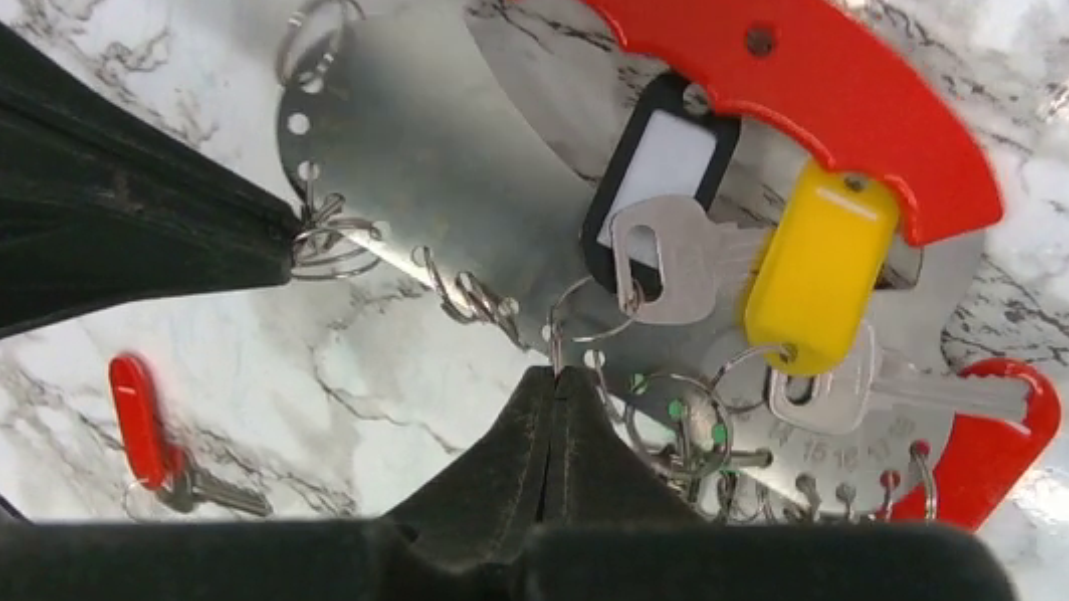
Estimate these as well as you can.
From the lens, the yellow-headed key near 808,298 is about 15.2 cm away.
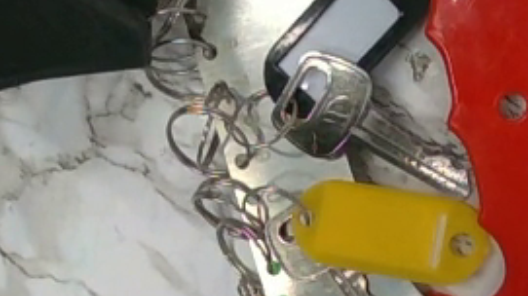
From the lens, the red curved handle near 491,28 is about 17.4 cm away.
